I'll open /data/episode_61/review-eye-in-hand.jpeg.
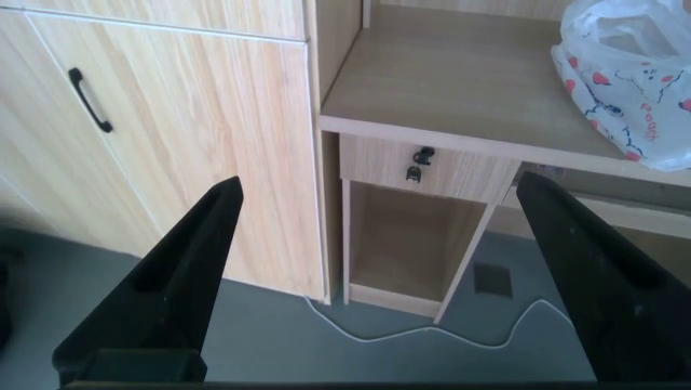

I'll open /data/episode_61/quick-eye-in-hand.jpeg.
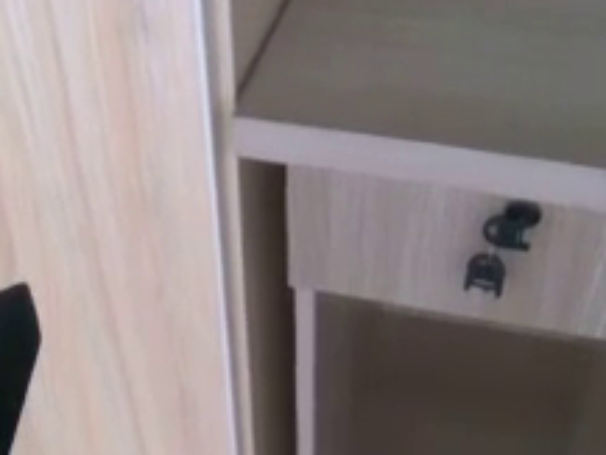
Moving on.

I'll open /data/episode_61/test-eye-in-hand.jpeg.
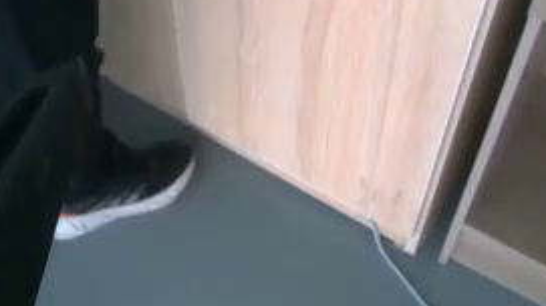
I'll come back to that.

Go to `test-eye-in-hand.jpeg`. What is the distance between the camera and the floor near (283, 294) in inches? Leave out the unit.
42.3
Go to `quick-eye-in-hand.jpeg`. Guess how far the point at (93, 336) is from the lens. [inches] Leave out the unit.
27.8
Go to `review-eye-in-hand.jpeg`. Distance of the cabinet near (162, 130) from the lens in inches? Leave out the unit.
25.8
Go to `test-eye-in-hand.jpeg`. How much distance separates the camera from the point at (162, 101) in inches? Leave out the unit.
45.8
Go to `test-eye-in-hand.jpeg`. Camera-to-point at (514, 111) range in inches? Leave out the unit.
34.5
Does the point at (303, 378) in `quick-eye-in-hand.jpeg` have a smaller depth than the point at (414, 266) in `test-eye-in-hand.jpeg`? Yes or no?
yes
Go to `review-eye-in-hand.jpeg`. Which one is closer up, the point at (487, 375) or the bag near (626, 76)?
bag near (626, 76)
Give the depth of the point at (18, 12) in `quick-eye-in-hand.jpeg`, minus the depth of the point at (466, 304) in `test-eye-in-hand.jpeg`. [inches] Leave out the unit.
-21.0
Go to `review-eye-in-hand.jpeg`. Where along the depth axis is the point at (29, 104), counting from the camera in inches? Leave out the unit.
27.2
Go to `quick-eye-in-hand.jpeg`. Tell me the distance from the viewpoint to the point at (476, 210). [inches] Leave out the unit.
22.4
